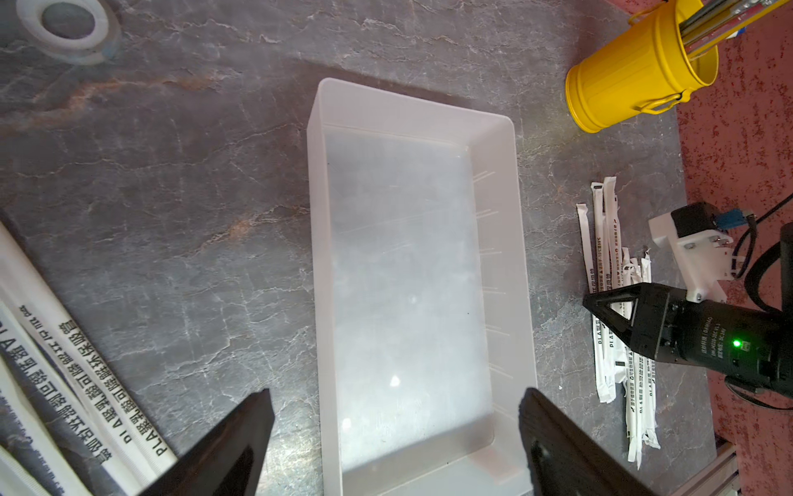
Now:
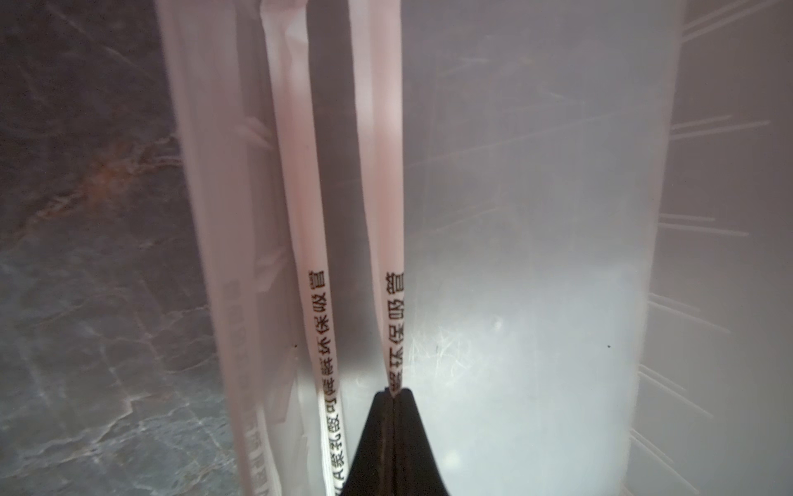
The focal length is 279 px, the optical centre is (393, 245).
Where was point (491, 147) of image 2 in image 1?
[402, 219]
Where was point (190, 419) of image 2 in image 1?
[258, 351]
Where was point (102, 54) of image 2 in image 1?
[248, 179]
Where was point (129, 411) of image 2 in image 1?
[228, 344]
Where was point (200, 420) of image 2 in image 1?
[263, 352]
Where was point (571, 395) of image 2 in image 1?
[454, 341]
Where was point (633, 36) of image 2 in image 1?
[454, 179]
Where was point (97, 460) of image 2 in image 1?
[205, 375]
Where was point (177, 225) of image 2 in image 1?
[267, 248]
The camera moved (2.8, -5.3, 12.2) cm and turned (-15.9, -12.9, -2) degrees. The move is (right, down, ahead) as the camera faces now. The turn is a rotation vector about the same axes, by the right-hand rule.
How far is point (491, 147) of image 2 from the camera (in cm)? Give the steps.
Same point in image 1: (402, 219)
Lens distortion: small
Without the rotation = (402, 219) rotated by (15.9, 12.9, 2) degrees = (472, 135)
Parallax in x = 472 - 491 = -19 px
Pixels from centre = 472 - 393 = 79 px
Depth = (focal length × move right - pixels from centre × move ahead) / parallax = (279 × 2.8 - 79 × 12.2) / (-19) = (781.2 - 963.8) / (-19) = -182.6 / (-19) = 9.6 cm
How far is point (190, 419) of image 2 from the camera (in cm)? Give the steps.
Same point in image 1: (258, 351)
Lens distortion: small, but non-square pixels can throw off triangulation
Estimated depth ≈ 10.5 cm
